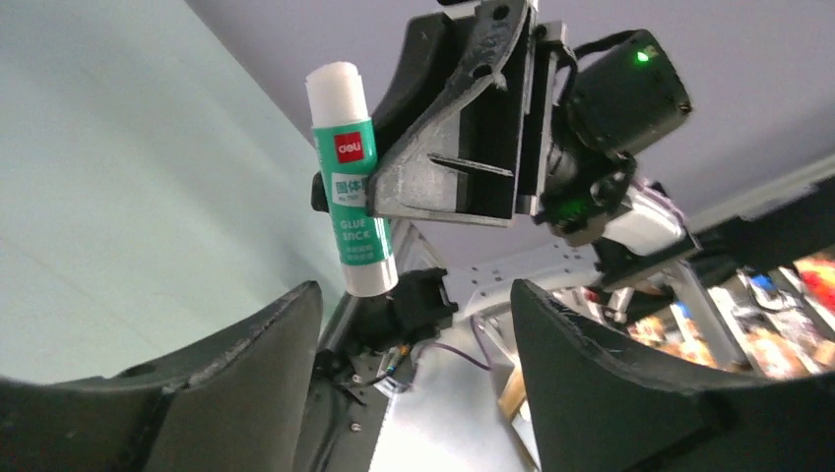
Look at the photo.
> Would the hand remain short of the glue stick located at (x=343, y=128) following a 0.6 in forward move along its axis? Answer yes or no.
Yes
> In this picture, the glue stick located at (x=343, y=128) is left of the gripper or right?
left
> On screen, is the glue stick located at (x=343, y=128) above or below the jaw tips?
Above
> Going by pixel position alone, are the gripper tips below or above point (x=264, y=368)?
Above
